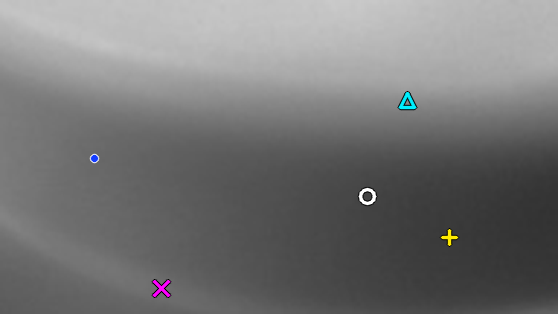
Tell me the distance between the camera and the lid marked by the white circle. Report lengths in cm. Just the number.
4.7

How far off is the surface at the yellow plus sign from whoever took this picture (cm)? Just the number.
4.8

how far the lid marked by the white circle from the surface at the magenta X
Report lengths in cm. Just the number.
1.8

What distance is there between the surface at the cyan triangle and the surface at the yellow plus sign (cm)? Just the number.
1.1

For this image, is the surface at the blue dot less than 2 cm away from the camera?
no

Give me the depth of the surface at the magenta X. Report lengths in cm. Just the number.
5.1

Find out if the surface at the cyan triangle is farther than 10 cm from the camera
no

